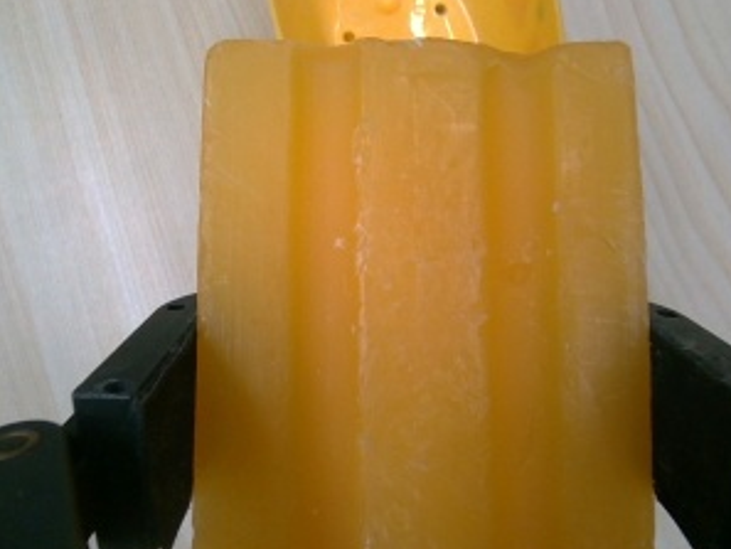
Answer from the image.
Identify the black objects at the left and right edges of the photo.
They are the fingers of the gripper.
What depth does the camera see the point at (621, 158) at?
It's about 8.2 centimetres away.
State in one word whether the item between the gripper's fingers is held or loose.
Held
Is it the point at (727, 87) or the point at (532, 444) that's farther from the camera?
Probably the point at (727, 87).
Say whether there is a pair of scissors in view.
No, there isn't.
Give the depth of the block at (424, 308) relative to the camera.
The camera is 7.8 centimetres from the block at (424, 308).
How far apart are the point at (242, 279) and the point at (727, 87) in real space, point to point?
20.7 centimetres
